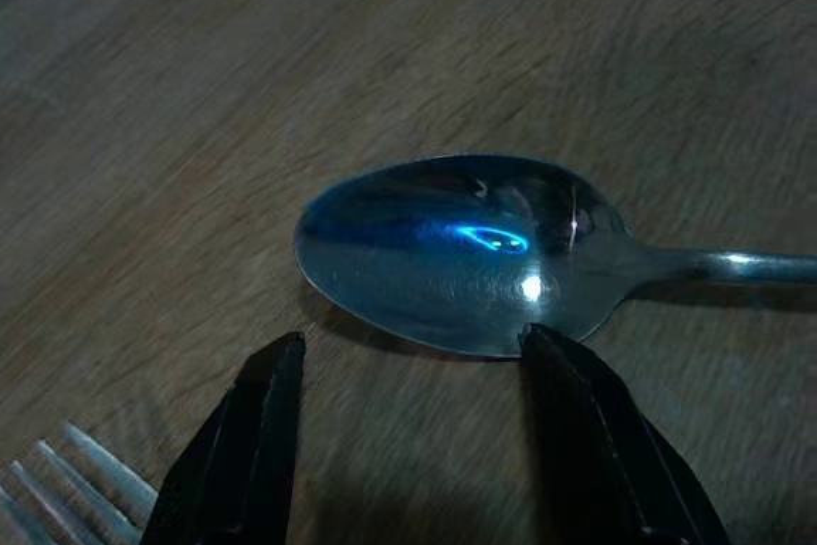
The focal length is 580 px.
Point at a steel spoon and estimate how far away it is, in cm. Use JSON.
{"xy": [463, 254], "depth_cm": 10.8}
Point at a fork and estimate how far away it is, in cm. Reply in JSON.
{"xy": [64, 505], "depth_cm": 11.8}
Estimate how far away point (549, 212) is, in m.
0.109
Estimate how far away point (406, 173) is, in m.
0.116
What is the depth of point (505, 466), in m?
0.105
